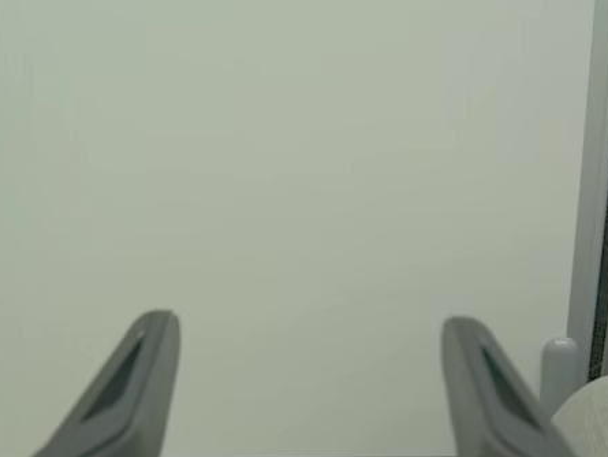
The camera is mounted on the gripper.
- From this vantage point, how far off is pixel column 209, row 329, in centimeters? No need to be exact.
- 80 centimeters
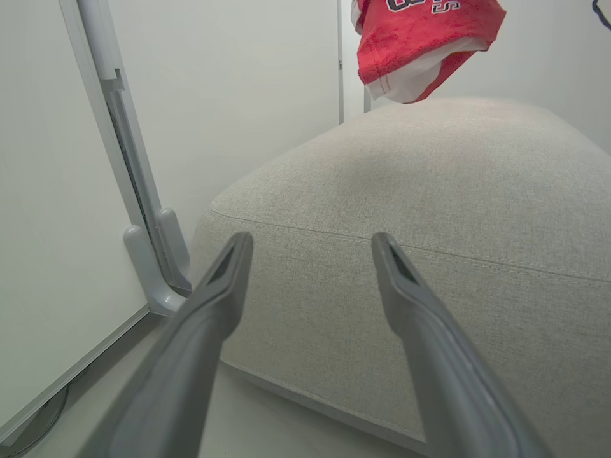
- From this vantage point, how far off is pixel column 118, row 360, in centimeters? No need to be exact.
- 63 centimeters
